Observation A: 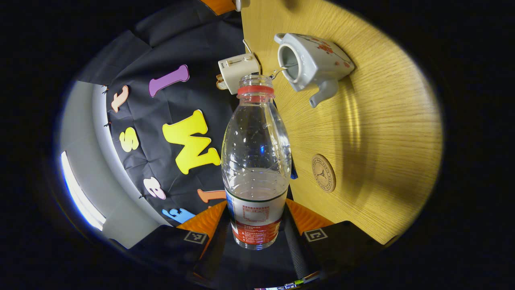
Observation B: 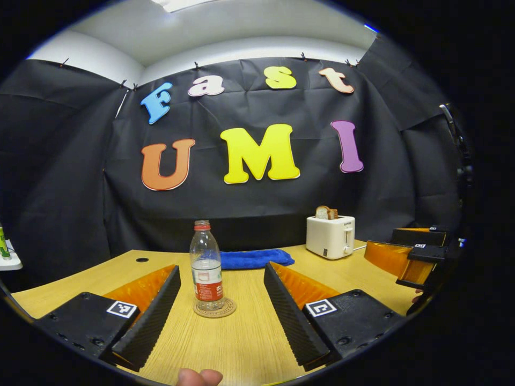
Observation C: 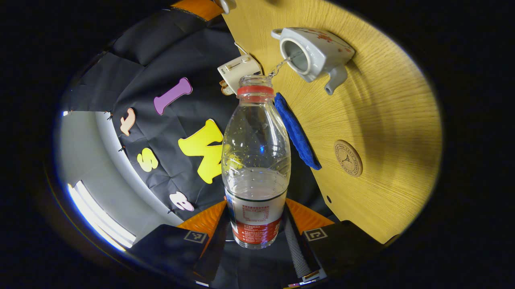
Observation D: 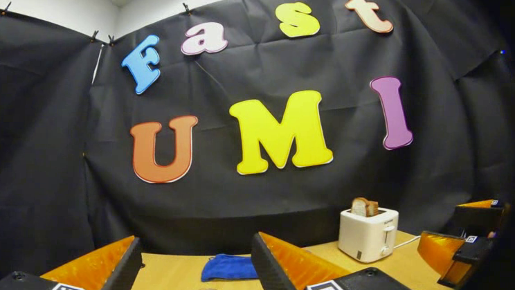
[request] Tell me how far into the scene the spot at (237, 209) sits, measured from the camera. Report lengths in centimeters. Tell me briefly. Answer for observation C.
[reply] About 9 centimeters from the camera.
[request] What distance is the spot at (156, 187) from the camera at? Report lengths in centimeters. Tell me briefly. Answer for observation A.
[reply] 68 centimeters from the camera.
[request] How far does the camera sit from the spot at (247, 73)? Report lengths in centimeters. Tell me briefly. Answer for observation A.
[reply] The depth is 38 centimeters.
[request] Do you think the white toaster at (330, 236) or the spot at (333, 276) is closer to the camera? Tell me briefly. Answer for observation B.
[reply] The closer one is the spot at (333, 276).
